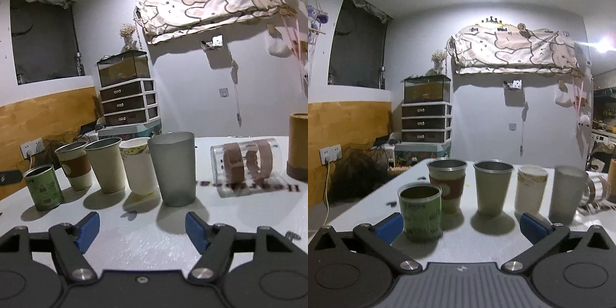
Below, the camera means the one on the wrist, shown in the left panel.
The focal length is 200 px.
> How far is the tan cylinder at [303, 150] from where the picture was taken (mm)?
~309 mm
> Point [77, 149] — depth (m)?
~0.434 m
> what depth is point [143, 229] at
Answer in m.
~0.290 m
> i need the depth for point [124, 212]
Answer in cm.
~34.1 cm
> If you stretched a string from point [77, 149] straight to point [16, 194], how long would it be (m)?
~0.278 m
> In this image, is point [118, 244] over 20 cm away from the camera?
yep
